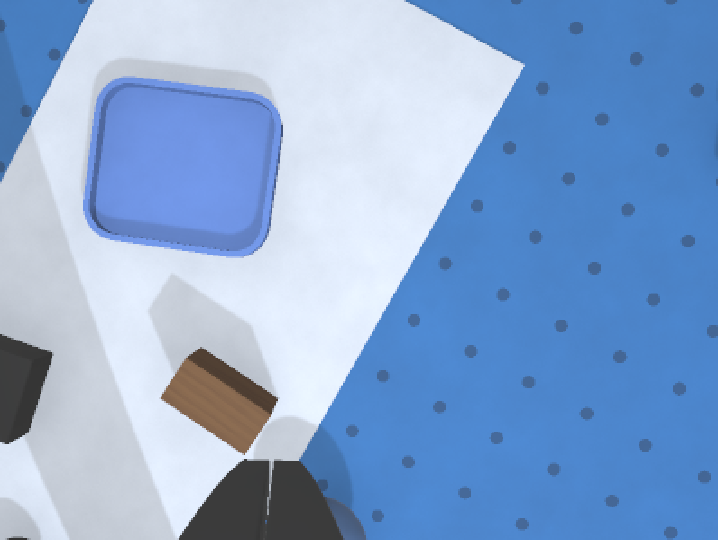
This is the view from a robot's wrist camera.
The distance between the lens and the tray at [183, 167] is 442mm.
Taking depth into account, the block at [220, 400] and the tray at [183, 167] are 166mm apart.
The camera is separated from the block at [220, 400] by 403mm.
The segment joining the spot at pixel [561, 186] and the spot at pixel [18, 120] has a length of 391mm.
The distance from the camera to the spot at pixel [231, 85] is 444mm.
